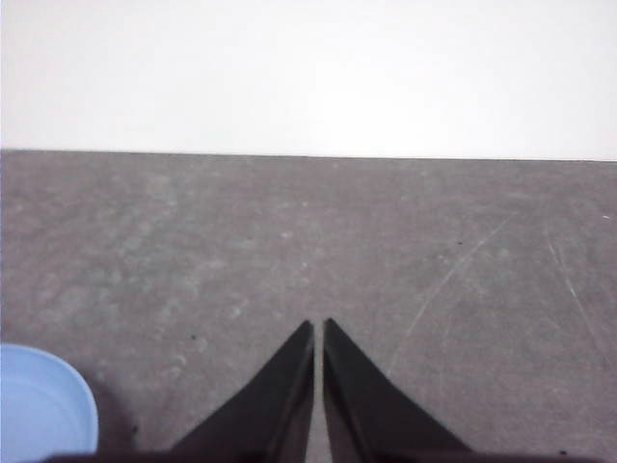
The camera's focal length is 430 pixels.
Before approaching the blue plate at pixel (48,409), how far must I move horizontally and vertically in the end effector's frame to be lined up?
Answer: left by 161 mm and down by 123 mm
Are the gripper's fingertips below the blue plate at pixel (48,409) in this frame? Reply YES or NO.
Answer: NO
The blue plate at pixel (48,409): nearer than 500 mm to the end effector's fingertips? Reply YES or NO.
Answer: YES
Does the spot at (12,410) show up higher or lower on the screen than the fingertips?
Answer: lower
